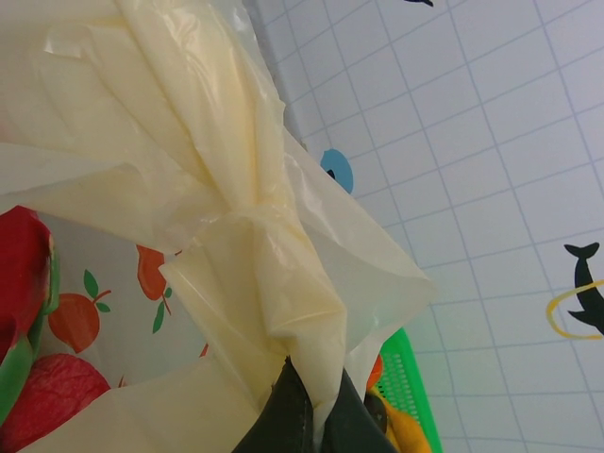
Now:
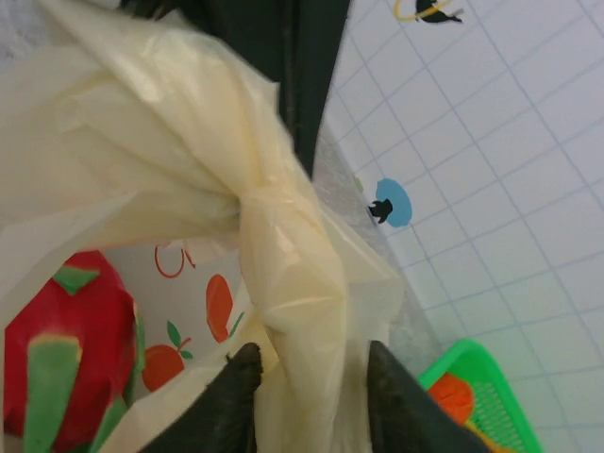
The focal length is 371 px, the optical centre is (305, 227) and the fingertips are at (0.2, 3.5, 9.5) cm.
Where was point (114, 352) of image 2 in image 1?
[21, 288]
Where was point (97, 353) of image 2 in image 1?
[2, 287]
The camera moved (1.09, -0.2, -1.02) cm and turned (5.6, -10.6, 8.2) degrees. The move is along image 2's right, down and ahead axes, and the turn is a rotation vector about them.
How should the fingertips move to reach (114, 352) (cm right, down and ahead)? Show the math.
Match in image 1: (21, 288)
Lens distortion: small
With the camera's turn undone = (21, 288) rotated by (-5.6, 10.6, -8.2) degrees = (124, 349)
Disparity in x = 124 - 114 = 10 px
Pixels from centre = 124 - 305 = -181 px
Depth = (focal length * move right - pixels from centre * move ahead) / disparity = (371 * 1.09 - (-181) * (-1.02)) / 10 = (404.39 - 184.62) / 10 = 219.77 / 10 = 22.0 cm
Right of the camera ~ -11.5 cm
Down from the camera ~ 7.5 cm
From the fingertips = (right, down, depth) - fingertips = (-11.5, 7.5, 22.0) - (0.2, 3.5, 9.5) = (-11.7, 4.0, 12.5) cm
Between the fingers? no
